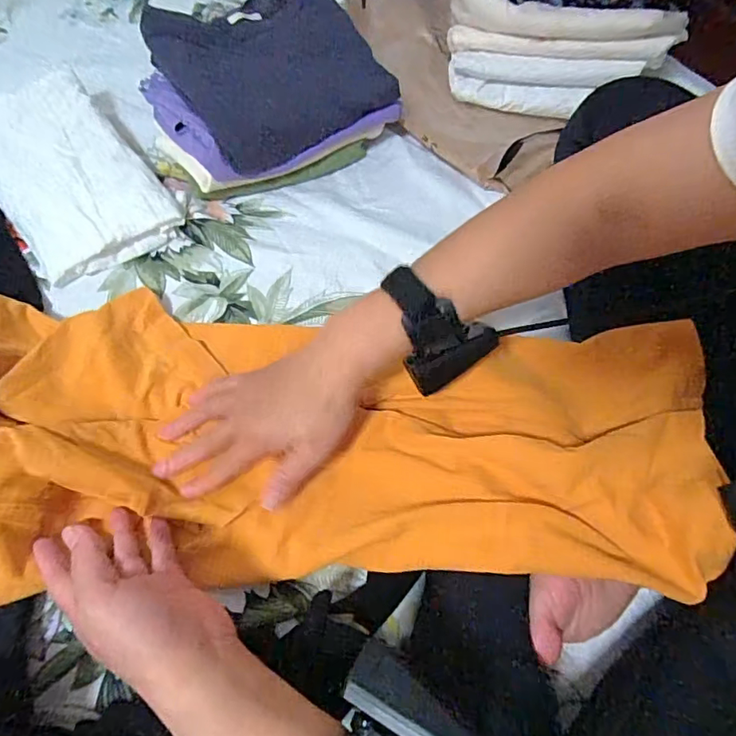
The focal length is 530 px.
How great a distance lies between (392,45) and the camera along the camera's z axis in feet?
2.112

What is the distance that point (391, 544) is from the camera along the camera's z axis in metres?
0.378

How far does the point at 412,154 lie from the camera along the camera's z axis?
0.609m

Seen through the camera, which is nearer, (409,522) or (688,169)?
(688,169)

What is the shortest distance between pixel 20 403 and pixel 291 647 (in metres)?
0.272

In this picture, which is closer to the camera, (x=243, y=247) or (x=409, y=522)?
(x=409, y=522)

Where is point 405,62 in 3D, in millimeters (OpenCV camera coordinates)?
(47, -387, 646)

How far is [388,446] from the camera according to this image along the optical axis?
42.1 centimetres

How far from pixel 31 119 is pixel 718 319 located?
0.677 meters

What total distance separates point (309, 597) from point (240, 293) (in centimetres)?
27.6

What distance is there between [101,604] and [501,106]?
0.657m

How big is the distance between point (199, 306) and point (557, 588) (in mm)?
376

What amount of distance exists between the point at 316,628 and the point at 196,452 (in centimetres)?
15.3

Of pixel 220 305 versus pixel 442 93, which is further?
pixel 442 93

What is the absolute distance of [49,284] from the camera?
1.559 ft

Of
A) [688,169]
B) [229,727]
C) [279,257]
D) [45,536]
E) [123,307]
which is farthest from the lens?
[279,257]

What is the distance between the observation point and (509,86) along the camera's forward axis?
2.072 ft

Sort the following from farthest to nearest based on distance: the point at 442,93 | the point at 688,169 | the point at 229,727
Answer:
the point at 442,93 > the point at 688,169 > the point at 229,727

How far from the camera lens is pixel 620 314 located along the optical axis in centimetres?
46.3

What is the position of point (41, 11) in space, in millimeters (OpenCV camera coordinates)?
(-447, -488, 673)

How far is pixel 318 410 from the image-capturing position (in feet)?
1.206

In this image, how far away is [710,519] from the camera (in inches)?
15.13

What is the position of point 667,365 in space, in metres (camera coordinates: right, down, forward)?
(0.246, -0.004, 0.447)
